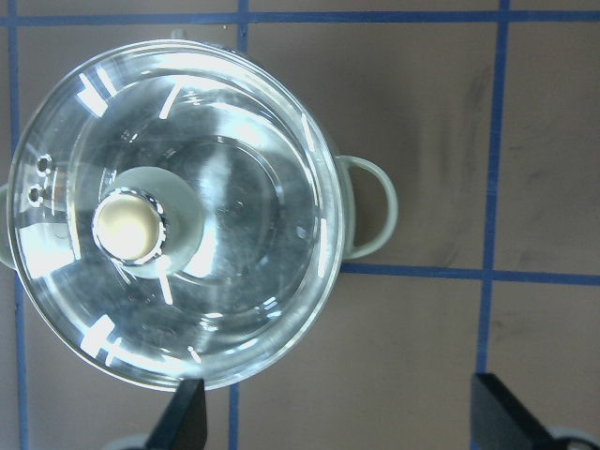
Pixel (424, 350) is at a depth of 42.6 centimetres.
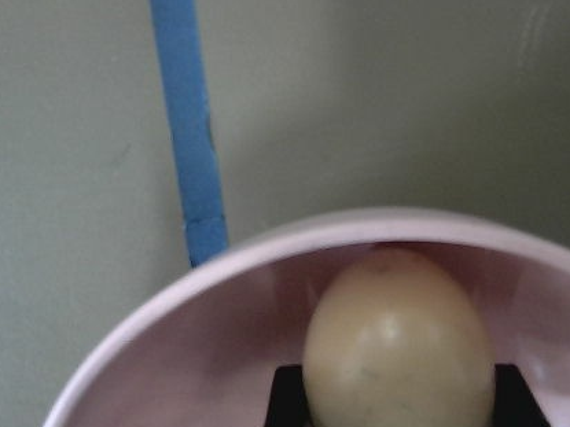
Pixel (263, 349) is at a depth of 15.8 centimetres.
